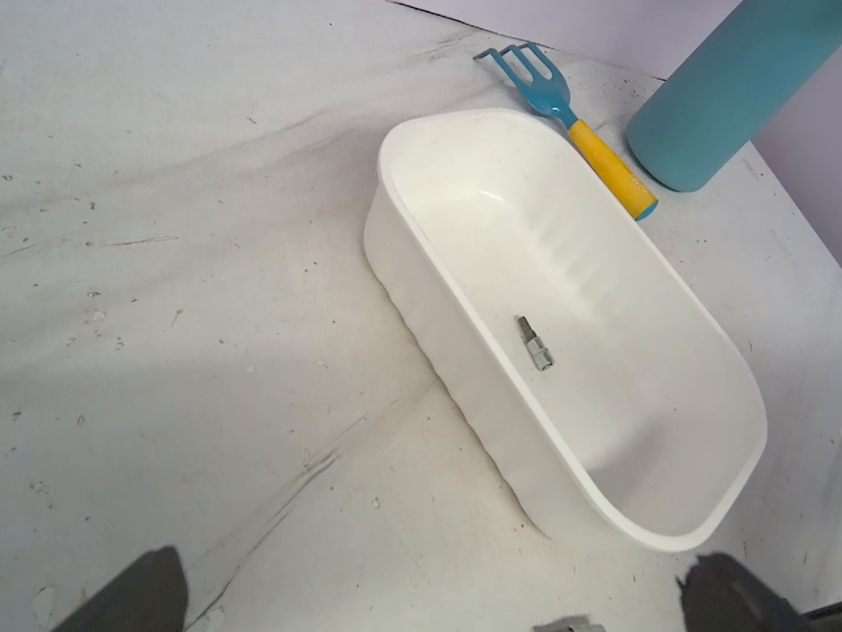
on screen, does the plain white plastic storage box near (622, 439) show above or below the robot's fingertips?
Above.
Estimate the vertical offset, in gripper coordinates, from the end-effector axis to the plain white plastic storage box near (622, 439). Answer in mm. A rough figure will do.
139 millimeters down.
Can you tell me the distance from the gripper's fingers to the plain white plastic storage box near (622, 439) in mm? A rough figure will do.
259 millimeters.
